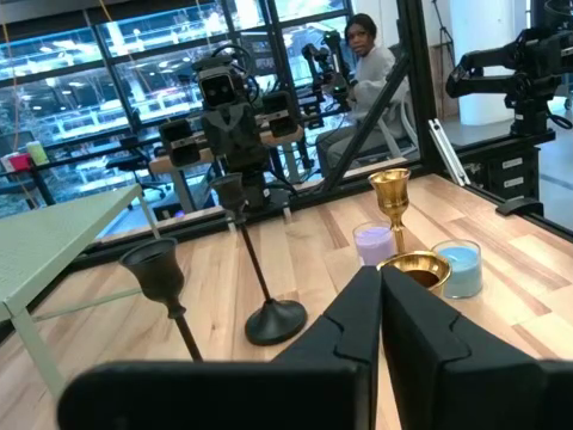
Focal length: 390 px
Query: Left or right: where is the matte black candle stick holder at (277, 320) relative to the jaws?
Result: Left.
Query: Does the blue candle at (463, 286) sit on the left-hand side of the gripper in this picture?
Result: No.
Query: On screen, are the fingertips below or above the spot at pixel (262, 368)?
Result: Above.
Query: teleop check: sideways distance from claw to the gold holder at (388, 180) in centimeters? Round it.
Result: Right: 2 cm.
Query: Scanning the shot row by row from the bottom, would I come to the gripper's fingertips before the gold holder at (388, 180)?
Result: Yes.
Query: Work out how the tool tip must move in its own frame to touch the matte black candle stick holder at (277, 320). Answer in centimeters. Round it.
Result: Left: 8 cm; down: 18 cm; forward: 25 cm.
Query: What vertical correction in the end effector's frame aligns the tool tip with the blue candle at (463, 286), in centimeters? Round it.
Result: Down: 14 cm.
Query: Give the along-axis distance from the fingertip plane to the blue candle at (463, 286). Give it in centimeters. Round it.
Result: Roughly 25 cm.
